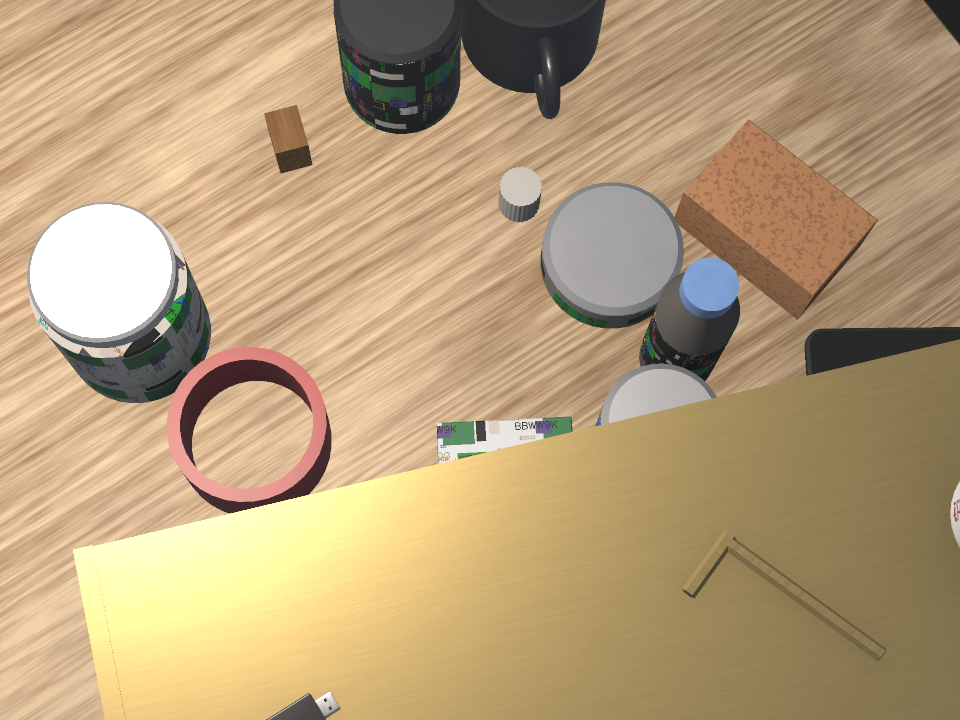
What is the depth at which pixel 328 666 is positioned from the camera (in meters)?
0.678

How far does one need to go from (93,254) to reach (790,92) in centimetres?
45.5

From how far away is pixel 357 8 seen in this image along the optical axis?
994 millimetres

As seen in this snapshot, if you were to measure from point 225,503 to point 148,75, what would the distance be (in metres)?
0.291

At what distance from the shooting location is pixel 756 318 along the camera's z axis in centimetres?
106.3

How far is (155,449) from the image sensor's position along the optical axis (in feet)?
3.393

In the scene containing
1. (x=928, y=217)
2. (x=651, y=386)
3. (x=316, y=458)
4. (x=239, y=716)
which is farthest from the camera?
(x=928, y=217)

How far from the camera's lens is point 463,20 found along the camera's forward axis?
1077mm

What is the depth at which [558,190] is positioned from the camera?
1083mm

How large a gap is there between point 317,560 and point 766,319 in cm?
45.6

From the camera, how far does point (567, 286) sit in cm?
103.0

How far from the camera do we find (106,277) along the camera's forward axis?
931 mm

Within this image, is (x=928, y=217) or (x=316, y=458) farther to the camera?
(x=928, y=217)

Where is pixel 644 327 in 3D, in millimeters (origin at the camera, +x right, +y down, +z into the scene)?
(101, -20, 1060)

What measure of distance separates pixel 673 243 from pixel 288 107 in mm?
249

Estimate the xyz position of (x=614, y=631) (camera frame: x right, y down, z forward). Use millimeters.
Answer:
(53, 107, 684)

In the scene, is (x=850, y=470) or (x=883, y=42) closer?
(x=850, y=470)
